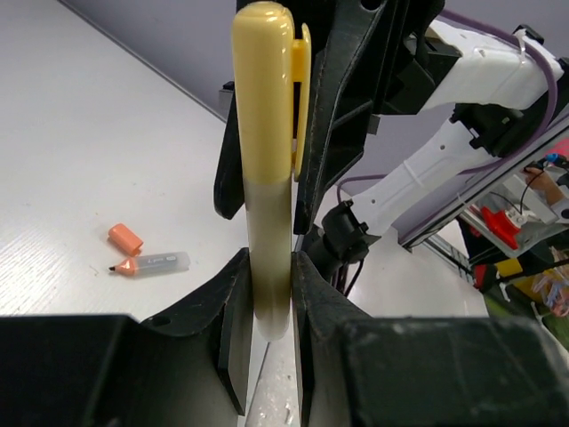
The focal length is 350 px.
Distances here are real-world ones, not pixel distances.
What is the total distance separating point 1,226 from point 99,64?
0.39 meters

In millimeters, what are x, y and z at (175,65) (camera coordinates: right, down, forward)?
(-249, -342, 772)

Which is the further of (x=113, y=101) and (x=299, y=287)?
(x=113, y=101)

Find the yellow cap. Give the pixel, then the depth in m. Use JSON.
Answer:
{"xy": [265, 98], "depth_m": 0.088}

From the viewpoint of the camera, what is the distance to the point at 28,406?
1.18 inches

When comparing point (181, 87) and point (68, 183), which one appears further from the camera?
point (181, 87)

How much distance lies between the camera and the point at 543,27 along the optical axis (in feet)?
1.95

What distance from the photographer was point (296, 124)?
0.339ft

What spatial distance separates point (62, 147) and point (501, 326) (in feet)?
1.88

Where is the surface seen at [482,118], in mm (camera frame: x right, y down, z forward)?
(239, -122, 422)

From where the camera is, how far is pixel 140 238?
0.47 m

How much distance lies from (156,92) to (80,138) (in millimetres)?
221

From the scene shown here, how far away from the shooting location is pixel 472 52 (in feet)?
0.94

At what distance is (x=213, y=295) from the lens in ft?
0.30

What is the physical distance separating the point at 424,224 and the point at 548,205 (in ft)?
0.84

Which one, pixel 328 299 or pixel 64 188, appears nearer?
pixel 328 299

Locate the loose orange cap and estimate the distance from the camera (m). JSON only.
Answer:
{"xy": [126, 237], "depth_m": 0.437}

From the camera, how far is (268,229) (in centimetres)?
11.2

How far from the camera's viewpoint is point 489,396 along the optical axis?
3.0 centimetres
